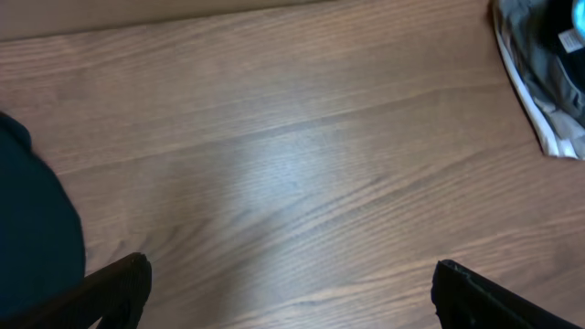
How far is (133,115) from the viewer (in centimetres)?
35.3

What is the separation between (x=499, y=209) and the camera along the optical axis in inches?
16.65

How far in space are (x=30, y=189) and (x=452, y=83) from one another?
1.803ft

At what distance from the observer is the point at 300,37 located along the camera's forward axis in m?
0.402

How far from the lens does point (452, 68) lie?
43.7 cm

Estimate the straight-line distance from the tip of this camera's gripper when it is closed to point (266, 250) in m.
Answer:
0.277

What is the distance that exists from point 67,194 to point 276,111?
0.260 meters

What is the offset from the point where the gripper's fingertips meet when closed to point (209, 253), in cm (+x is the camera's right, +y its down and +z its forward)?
(-9.8, 7.1, 25.4)

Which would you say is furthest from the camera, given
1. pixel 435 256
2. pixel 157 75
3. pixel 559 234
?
pixel 559 234

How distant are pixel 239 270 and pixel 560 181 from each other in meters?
0.490

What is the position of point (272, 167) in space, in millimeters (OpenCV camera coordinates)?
(-26, 3, 374)

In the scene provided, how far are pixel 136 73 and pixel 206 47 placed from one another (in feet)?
0.295

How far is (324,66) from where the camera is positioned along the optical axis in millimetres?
403

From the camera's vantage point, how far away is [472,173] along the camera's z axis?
422mm

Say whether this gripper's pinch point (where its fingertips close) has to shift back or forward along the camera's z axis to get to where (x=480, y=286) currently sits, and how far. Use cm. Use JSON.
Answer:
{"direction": "back", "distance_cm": 2.2}

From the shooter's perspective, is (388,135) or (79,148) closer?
(79,148)

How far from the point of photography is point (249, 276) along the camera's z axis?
13.94 inches

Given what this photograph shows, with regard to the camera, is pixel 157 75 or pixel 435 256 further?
pixel 435 256

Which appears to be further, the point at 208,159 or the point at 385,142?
the point at 385,142

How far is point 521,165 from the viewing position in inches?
17.23

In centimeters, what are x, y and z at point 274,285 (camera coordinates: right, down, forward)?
(-2.3, 14.5, 35.8)

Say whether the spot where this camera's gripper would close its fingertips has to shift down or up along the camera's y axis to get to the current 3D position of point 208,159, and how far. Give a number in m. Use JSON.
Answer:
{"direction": "up", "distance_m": 0.041}

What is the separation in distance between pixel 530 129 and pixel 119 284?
55.6 centimetres

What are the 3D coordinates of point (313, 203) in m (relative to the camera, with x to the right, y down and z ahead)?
(0.024, 0.048, 0.378)

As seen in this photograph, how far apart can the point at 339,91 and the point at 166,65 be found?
0.734ft

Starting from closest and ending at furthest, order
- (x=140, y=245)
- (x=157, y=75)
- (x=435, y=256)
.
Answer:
(x=140, y=245)
(x=157, y=75)
(x=435, y=256)

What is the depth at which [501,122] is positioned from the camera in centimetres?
44.0
